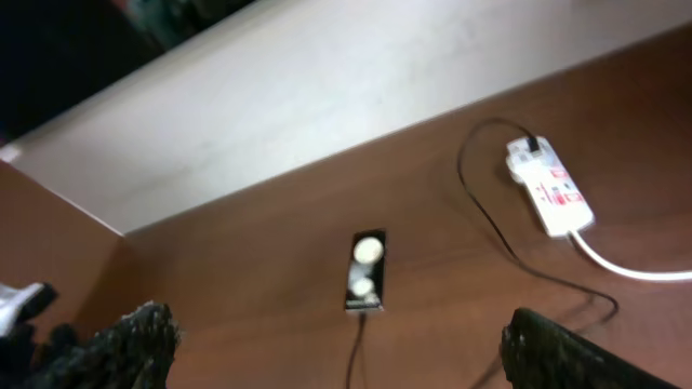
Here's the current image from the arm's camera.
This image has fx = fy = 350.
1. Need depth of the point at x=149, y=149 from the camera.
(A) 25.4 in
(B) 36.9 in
(B)
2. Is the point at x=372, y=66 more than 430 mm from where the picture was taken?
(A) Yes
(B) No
(A)
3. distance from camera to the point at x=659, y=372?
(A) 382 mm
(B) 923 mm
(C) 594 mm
(A)
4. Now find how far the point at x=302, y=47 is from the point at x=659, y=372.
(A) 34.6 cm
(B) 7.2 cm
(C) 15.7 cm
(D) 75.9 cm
(D)
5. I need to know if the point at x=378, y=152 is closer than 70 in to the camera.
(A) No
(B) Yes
(B)
